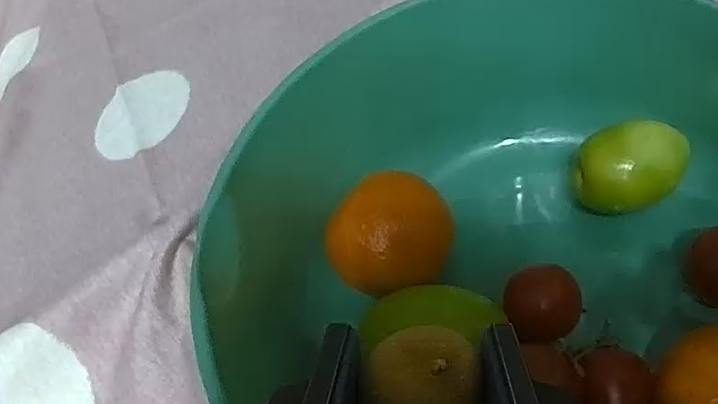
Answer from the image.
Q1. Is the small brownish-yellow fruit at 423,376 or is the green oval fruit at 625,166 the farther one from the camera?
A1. The green oval fruit.

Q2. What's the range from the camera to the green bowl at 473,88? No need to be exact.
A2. 22 cm.

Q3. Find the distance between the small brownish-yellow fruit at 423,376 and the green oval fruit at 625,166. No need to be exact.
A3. 13 cm.

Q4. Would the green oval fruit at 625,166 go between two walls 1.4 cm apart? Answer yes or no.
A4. No.

